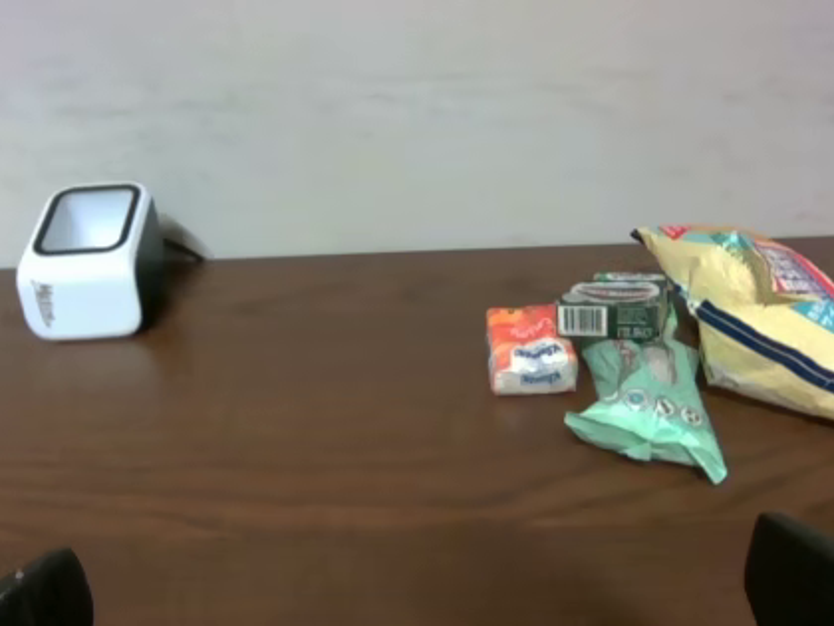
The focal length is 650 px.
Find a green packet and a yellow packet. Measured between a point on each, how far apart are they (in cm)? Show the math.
Green packet: pixel (646, 420), depth: about 33.8 cm
Yellow packet: pixel (795, 350), depth: about 34.7 cm
Difference across the image: about 9.2 cm
Depth difference = 34.7 - 33.8 = 0.9 cm
Straight-line distance = sqrt(difference across the image^2 + depth difference^2) = sqrt(9.2^2 + 0.9^2) = 9.2 cm
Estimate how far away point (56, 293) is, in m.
0.463
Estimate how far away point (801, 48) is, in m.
0.523
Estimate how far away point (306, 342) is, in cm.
48.2
